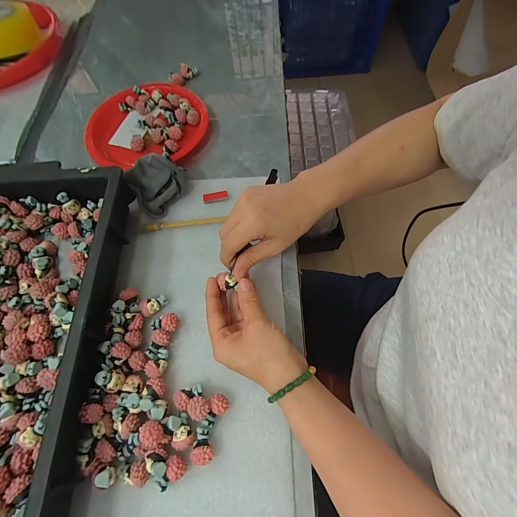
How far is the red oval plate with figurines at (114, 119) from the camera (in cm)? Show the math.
Edges: (84, 133), (209, 118)
True span ≈ 19.5 cm
Apparent span = √((209 - 84)² + (133 - 118)²) = 126 px
Focal length ≈ 290 px
Distance from the camera = focal length × true span / apparent span = 290 × 19.5 / 126 = 44.9 cm
